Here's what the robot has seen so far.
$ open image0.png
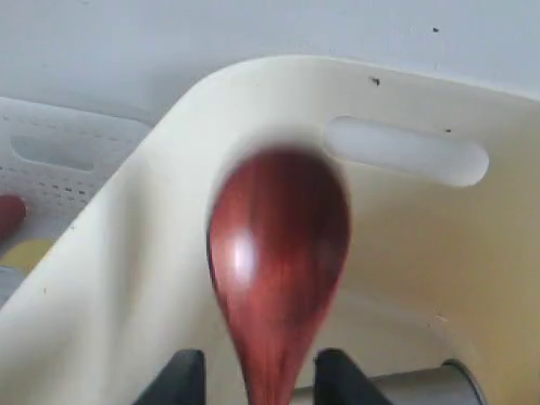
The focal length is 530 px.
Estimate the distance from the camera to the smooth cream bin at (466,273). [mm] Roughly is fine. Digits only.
280

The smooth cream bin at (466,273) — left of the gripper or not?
No.

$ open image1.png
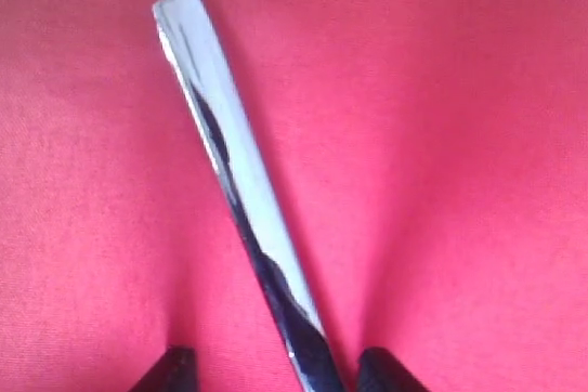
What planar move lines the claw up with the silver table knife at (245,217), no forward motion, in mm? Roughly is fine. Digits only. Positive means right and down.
(-8, -39)

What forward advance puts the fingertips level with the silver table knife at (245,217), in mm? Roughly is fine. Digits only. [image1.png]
6

